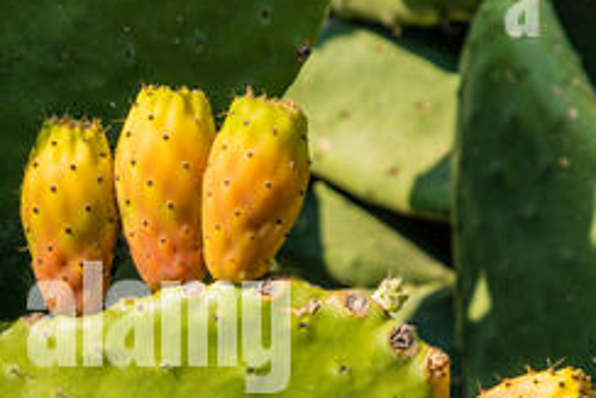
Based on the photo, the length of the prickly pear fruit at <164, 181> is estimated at 82 millimeters.
